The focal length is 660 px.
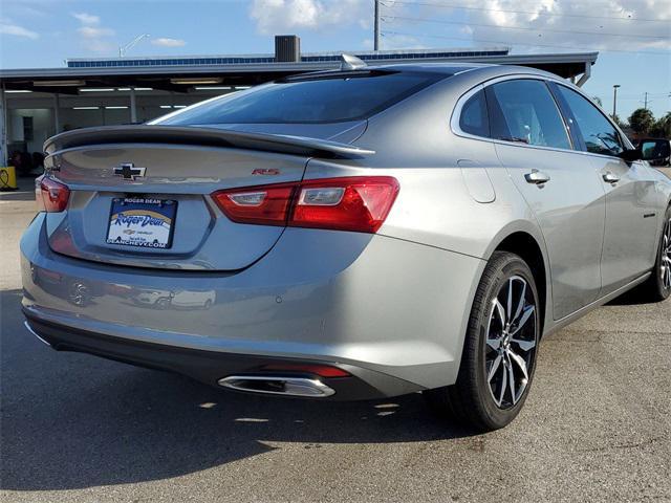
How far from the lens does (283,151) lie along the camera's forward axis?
2.42 meters

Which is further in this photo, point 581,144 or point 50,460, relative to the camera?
point 581,144

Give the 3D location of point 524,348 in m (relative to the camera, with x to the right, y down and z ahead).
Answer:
(0.93, 0.48, 3.25)

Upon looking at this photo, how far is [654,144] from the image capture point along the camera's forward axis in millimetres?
4859

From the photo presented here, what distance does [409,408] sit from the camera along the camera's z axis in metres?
3.38

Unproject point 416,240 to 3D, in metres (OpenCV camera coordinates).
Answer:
(0.30, -0.04, 2.48)

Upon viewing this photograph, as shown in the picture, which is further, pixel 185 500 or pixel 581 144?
pixel 581 144

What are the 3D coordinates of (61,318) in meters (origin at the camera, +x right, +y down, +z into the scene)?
(-1.14, 0.28, 2.76)

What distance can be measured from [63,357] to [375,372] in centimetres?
266

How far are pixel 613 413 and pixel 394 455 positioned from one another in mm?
1205

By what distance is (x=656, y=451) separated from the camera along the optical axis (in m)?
2.87

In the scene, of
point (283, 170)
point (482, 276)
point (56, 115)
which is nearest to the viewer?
point (283, 170)

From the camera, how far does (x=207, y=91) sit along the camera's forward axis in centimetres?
3094

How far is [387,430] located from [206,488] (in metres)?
0.92

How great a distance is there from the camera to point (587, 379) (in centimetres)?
376

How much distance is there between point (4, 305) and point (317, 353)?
4.31 m

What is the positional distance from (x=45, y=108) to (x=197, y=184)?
3613 cm

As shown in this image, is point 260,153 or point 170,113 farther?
point 170,113

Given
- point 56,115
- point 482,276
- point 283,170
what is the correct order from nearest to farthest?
1. point 283,170
2. point 482,276
3. point 56,115

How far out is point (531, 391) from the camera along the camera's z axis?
11.8ft

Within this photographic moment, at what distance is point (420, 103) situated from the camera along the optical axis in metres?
2.93

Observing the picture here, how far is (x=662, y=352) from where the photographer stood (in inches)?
167

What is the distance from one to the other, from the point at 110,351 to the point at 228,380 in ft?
1.75
